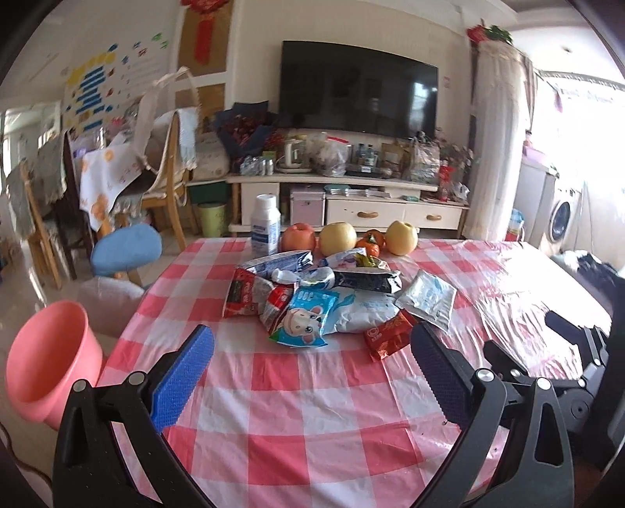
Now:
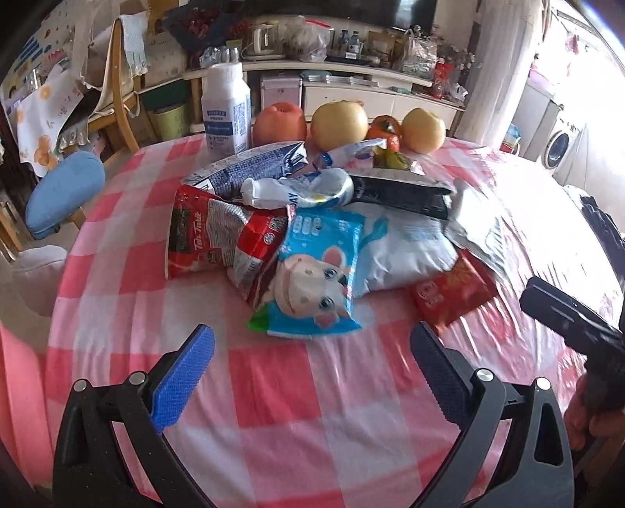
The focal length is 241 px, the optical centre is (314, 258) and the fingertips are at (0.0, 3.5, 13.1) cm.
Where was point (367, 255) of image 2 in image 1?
[338, 312]
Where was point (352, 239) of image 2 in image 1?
[328, 303]
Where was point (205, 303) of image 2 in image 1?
[245, 332]
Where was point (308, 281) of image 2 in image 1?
[301, 318]
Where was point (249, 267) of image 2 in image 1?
[272, 312]
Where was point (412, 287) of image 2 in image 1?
[364, 331]
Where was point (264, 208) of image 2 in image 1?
[283, 283]
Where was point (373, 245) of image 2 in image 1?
[342, 307]
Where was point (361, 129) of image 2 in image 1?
[350, 242]
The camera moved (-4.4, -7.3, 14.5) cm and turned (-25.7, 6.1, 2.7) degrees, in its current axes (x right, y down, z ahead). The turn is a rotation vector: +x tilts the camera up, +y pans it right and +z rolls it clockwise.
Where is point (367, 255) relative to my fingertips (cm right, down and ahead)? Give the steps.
In image 1: (338, 312)
Lens distortion: small
Corrected for the turn = (338, 312) rotated by (25.7, -6.1, -2.7) degrees = (312, 201)
Parallax in x = 312 - 367 = -55 px
Pixels from centre = 312 - 314 = -2 px
Depth = (focal length * move right - pixels from centre * move ahead) / parallax = (241 * (-4.4) - (-2) * 14.5) / (-55) = (-1060.4 - (-29)) / (-55) = -1031.4 / (-55) = 18.8 cm
Right of the camera = (x - centre x) * depth / focal length = (367 - 314) * 18.8 / 241 = 4.1 cm
Down from the camera = (y - centre y) * depth / focal length = (255 - 258) * 18.8 / 241 = -0.2 cm
From the fingertips = (right, down, depth) - fingertips = (4.1, -0.2, 18.8) - (0.0, 3.5, 13.1) = (4.1, -3.7, 5.7) cm
Between the fingers? no
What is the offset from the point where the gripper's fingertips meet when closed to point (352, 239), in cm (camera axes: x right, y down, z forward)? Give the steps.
In image 1: (328, 303)
Lens distortion: small
Corrected for the turn = (328, 303) rotated by (25.7, -6.1, -2.7) degrees = (301, 193)
Parallax in x = 301 - 352 = -51 px
Pixels from centre = 301 - 314 = -13 px
Depth = (focal length * move right - pixels from centre * move ahead) / parallax = (241 * (-4.4) - (-13) * 14.5) / (-51) = (-1060.4 - (-188.5)) / (-51) = -871.9 / (-51) = 17.1 cm
Right of the camera = (x - centre x) * depth / focal length = (352 - 314) * 17.1 / 241 = 2.7 cm
Down from the camera = (y - centre y) * depth / focal length = (239 - 258) * 17.1 / 241 = -1.3 cm
From the fingertips = (right, down, depth) - fingertips = (2.7, -1.3, 17.1) - (0.0, 3.5, 13.1) = (2.7, -4.8, 4.0) cm
Between the fingers? no
